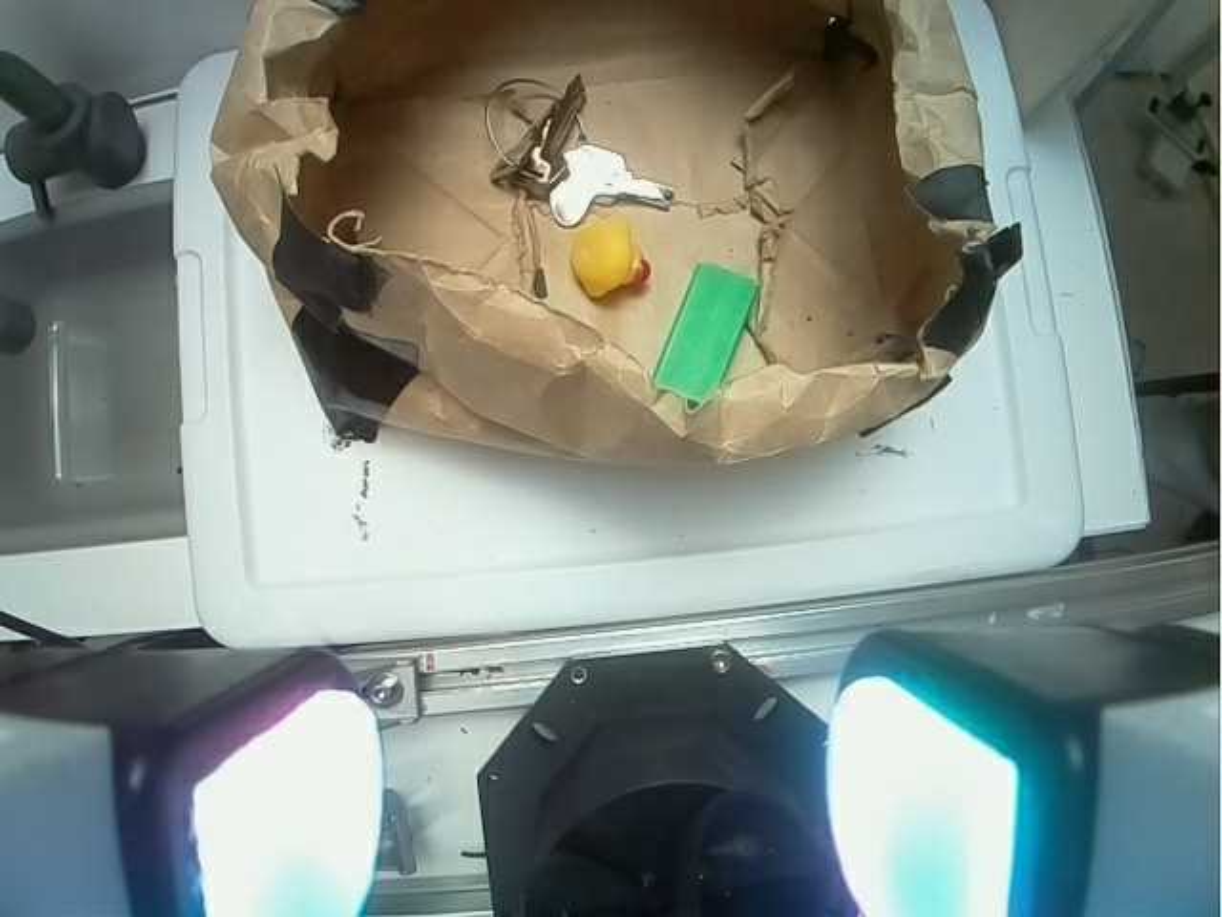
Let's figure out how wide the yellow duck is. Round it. about 3 cm
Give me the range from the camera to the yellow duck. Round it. about 27 cm
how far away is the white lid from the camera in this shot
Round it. about 28 cm
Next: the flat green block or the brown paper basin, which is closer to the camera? the brown paper basin
